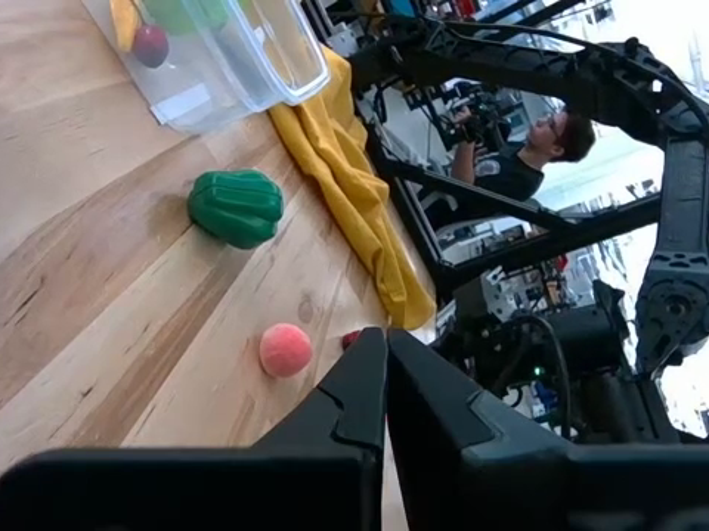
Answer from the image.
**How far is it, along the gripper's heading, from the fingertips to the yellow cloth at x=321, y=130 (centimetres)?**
42.5

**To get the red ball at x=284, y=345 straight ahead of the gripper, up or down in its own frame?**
down

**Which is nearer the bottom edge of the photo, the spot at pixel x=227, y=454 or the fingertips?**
The spot at pixel x=227, y=454.

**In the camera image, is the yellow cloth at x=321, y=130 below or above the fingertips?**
Above.

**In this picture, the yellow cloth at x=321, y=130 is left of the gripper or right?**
left

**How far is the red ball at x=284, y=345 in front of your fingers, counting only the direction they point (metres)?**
0.170

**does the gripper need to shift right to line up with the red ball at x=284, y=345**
Nope.

